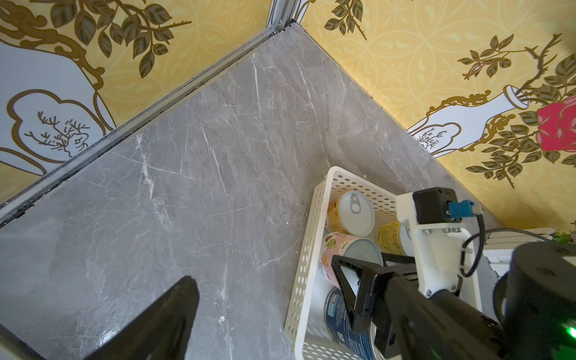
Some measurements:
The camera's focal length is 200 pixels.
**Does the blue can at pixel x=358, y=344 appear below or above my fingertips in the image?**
below

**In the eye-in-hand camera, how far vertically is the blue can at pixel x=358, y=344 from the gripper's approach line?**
209 millimetres down

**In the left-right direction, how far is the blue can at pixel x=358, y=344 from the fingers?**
89 millimetres to the right

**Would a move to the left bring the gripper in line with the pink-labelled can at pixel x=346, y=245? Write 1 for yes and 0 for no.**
0

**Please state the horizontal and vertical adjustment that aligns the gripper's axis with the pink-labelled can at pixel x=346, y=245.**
85 millimetres to the right / 134 millimetres down

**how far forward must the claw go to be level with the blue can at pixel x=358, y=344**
roughly 75 millimetres

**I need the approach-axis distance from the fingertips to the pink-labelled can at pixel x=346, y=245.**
roughly 158 millimetres

